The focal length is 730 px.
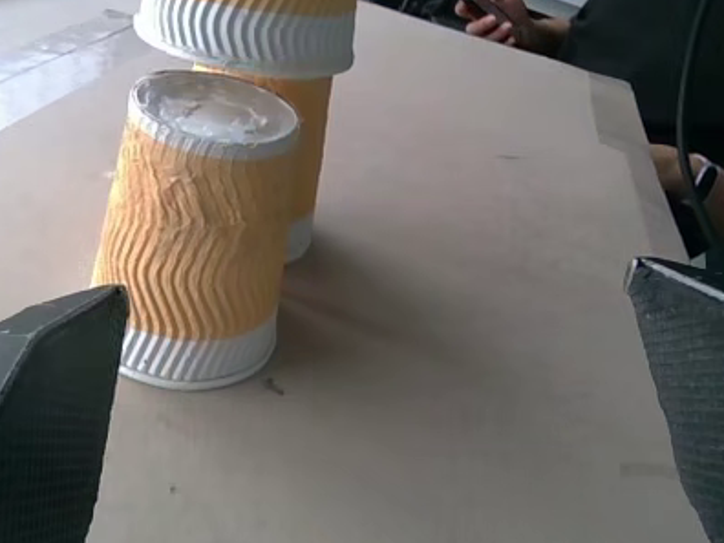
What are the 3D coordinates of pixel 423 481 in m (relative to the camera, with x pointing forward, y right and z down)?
(0.226, 0.019, 0.065)

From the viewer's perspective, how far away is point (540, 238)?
0.39m

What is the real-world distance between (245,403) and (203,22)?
12.1cm

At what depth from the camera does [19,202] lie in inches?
11.50

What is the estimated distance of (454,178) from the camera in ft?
1.41

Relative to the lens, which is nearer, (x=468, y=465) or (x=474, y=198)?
(x=468, y=465)

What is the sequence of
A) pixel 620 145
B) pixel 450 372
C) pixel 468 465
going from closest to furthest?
pixel 468 465 → pixel 450 372 → pixel 620 145

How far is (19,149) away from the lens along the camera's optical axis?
329 mm

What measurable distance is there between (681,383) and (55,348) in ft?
0.24

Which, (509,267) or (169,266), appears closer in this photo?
(169,266)

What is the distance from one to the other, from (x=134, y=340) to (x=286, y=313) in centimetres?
6.9

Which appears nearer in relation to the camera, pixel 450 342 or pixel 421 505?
pixel 421 505

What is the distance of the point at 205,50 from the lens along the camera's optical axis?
0.22 meters

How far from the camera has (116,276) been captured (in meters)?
0.22

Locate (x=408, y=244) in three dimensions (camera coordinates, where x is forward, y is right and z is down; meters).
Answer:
(0.349, 0.022, -0.013)

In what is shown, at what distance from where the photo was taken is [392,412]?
0.25 meters

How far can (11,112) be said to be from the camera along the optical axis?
1.168ft

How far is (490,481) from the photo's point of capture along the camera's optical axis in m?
0.23

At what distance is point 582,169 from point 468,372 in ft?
0.87

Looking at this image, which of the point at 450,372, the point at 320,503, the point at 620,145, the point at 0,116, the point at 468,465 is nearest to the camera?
the point at 320,503

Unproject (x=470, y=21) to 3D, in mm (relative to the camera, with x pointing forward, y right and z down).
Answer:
(970, 144, -334)

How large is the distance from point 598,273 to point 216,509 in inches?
9.73

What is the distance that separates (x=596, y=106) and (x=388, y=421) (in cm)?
47.2
